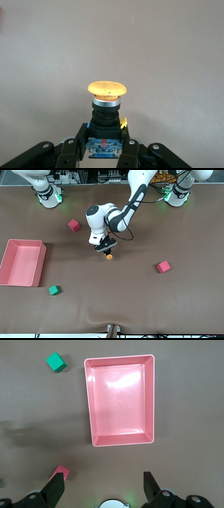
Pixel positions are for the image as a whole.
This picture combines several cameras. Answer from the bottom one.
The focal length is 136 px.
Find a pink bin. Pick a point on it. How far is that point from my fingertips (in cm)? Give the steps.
Where the fingertips would meet: at (103, 474), depth ≈ 16.4 cm
Pink bin: at (119, 441), depth ≈ 55.9 cm
Ahead = object depth − fingertip depth = 55.9 − 16.4 = 39.5 cm
Right of the fingertips ≈ 3.7 cm
Down from the fingertips ≈ 0.9 cm
Straight-line distance = √(ahead² + right² + down²) = √(39.5² + 3.7² + 0.9²) = 39.7 cm
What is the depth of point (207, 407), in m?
0.595
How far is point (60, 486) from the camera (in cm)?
14.0
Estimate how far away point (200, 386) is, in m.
0.572
